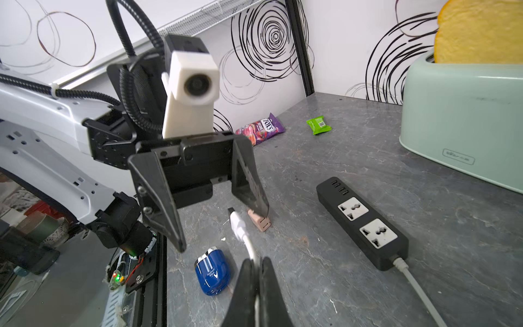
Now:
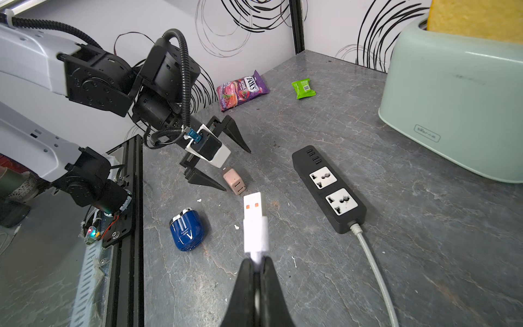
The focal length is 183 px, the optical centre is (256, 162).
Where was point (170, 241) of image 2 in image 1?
[194, 284]
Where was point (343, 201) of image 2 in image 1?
[380, 232]
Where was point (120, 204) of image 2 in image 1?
[145, 246]
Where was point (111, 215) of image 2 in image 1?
[136, 257]
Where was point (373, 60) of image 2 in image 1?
[384, 94]
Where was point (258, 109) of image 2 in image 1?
[276, 147]
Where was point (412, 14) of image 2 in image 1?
[415, 52]
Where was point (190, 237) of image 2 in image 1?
[217, 279]
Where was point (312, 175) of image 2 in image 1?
[341, 206]
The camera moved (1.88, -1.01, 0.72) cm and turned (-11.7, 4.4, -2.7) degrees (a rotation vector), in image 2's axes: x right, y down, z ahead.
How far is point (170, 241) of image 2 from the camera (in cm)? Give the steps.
Same point in image 1: (194, 284)
Lens distortion: small, but non-square pixels can throw off triangulation
Estimated depth: about 36.4 cm
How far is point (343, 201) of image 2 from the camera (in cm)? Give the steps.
Same point in image 1: (380, 232)
Lens distortion: small, but non-square pixels can throw off triangulation
Estimated depth: about 28.1 cm
